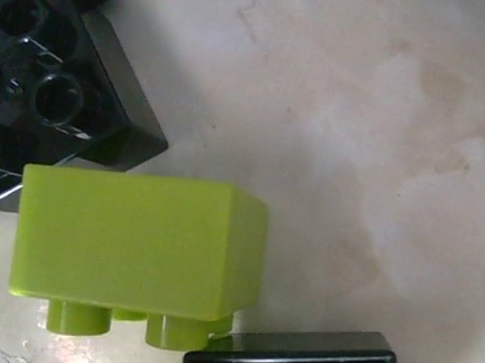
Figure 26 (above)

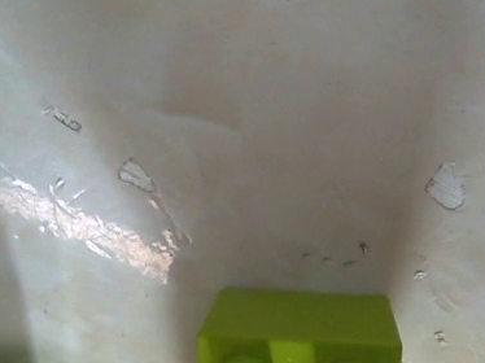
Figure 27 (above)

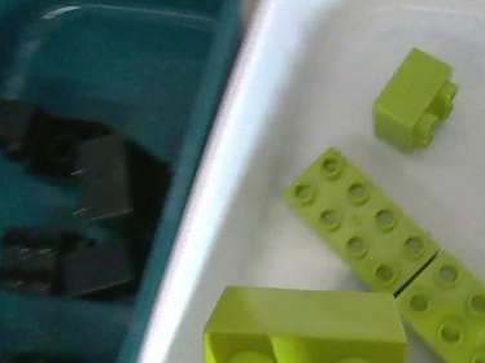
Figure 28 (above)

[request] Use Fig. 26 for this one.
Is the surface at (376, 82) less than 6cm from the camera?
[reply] No
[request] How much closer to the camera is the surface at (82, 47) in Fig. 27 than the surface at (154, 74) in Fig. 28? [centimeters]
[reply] 18.7
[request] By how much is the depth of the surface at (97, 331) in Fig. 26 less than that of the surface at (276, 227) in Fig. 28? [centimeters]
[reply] 15.4
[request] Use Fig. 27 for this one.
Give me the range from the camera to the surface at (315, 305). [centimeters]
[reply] 8.7
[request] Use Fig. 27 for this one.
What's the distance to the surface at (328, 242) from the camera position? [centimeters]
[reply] 9.0
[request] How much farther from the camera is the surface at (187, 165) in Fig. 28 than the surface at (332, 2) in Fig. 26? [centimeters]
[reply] 8.3
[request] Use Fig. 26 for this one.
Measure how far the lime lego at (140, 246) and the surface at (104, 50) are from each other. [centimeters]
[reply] 4.2
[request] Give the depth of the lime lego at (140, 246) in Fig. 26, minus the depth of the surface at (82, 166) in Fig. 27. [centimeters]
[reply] -2.5
